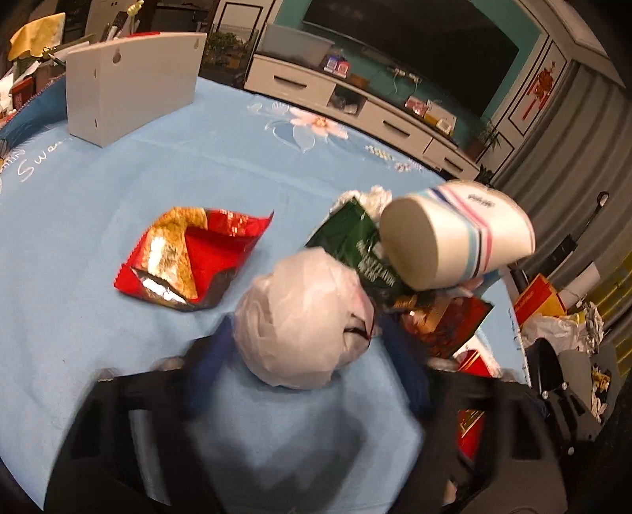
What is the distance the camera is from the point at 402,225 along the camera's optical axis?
115 mm

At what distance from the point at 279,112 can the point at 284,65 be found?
1359 millimetres

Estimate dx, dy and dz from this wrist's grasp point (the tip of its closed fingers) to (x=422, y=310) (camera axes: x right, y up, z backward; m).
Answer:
(0.078, -0.003, -0.015)

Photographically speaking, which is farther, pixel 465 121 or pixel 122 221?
pixel 465 121

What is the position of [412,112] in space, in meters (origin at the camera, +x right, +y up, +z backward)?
(0.844, 1.114, -1.545)

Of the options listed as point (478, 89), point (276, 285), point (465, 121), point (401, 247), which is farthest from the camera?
point (465, 121)

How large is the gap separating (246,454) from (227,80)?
1.677 meters

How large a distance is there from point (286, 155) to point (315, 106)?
1515 millimetres

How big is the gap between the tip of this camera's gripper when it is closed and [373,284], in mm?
42

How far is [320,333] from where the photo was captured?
8.5cm

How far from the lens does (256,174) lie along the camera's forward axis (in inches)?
9.00

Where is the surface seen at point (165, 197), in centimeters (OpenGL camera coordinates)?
(-11.5, 4.7, -17.1)

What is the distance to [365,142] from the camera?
401 millimetres

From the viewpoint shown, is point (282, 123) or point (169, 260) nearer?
point (169, 260)

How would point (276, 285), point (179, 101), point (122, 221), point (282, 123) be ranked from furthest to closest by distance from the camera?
point (282, 123), point (179, 101), point (122, 221), point (276, 285)

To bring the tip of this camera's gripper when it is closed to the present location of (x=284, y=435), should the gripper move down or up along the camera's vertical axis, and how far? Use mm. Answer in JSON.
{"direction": "down", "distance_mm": 61}

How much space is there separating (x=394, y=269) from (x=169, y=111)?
0.344 metres

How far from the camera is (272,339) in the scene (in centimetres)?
8.5

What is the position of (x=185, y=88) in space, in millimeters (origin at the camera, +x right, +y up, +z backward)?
(-174, 239, -258)

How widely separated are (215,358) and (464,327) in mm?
147

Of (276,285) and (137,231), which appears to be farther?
(137,231)

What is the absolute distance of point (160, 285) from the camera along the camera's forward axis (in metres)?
0.116

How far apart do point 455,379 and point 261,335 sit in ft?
0.244

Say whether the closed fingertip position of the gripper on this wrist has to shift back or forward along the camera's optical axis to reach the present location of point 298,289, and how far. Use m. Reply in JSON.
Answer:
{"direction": "back", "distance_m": 0.038}

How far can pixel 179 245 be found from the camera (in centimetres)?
12.3

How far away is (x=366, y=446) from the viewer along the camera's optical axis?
0.109 metres

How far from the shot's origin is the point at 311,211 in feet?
0.727
